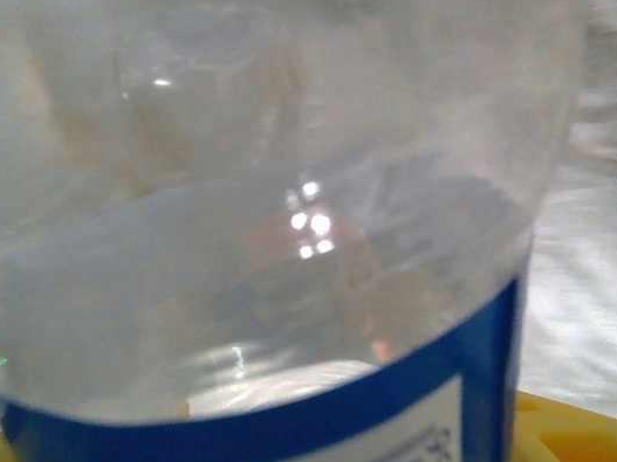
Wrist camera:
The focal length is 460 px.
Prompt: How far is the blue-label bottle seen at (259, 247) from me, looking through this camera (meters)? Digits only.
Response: 0.148

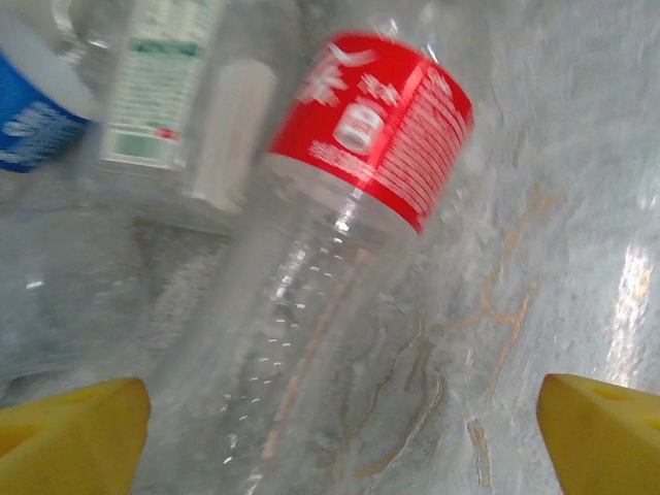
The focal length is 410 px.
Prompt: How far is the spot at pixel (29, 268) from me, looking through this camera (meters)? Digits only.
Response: 0.201

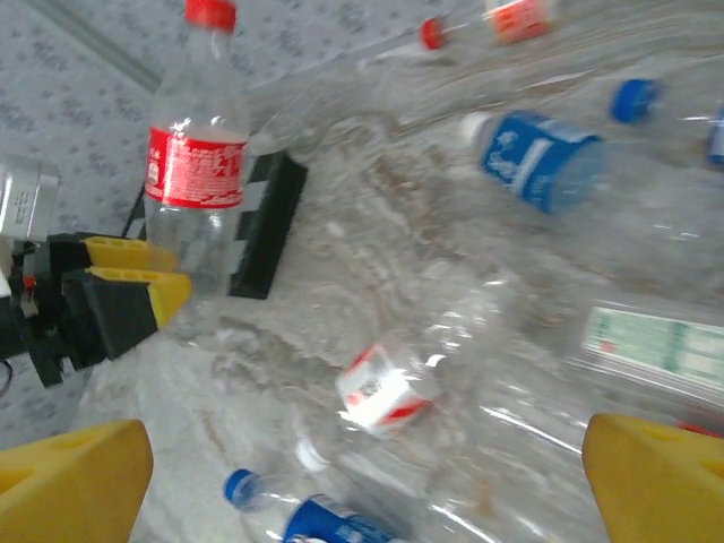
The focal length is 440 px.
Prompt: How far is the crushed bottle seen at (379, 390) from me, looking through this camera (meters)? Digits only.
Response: 0.316

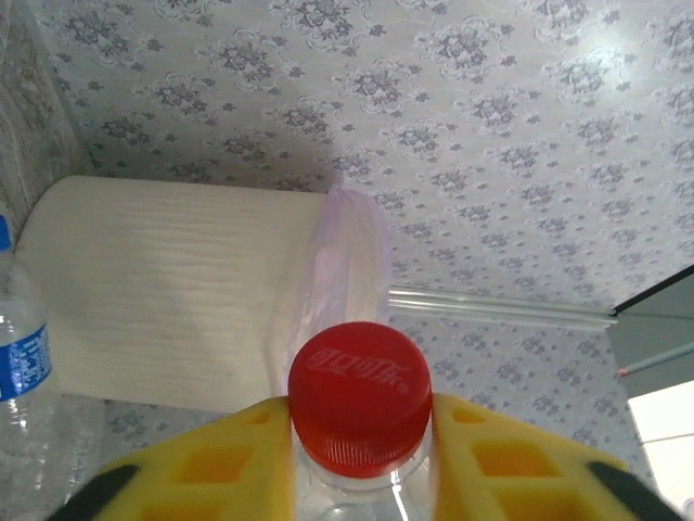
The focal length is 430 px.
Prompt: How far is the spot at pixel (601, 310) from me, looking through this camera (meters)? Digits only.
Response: 0.903

